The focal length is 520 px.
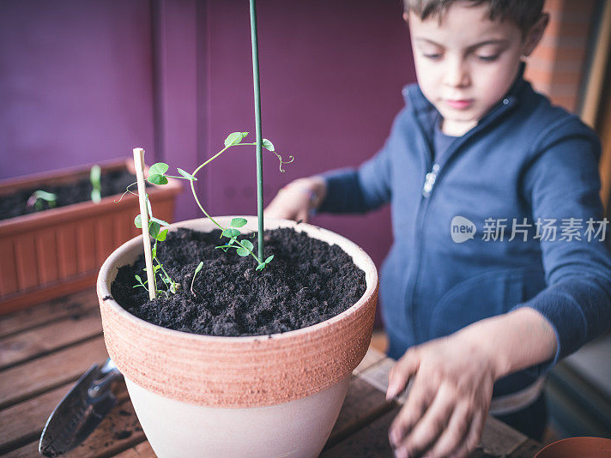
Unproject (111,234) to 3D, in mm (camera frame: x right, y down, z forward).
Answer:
(-434, 13, 1164)

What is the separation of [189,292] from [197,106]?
4.24ft

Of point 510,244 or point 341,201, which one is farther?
point 341,201

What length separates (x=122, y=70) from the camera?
5.58 feet

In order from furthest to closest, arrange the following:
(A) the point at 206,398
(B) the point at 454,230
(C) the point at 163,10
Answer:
1. (C) the point at 163,10
2. (B) the point at 454,230
3. (A) the point at 206,398

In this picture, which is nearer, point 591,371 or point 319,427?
point 319,427

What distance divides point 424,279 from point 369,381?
36cm

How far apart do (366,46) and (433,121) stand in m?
0.98

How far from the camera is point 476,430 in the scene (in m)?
0.58

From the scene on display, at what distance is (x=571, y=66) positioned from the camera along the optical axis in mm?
2149

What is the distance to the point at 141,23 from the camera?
5.53ft

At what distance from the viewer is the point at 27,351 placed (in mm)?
920

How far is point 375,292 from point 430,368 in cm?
11

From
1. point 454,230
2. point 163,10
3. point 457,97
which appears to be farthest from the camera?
point 163,10

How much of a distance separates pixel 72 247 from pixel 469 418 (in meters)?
0.88

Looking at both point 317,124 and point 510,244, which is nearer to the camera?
point 510,244

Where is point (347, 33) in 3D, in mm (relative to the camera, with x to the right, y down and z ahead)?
(163, -750, 2009)

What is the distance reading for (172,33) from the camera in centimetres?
170

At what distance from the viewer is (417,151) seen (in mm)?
1214

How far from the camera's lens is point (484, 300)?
3.71ft

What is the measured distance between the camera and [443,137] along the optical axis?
118 cm

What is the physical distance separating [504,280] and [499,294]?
0.10ft

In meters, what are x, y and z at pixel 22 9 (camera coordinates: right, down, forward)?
(-0.79, -0.61, 1.45)
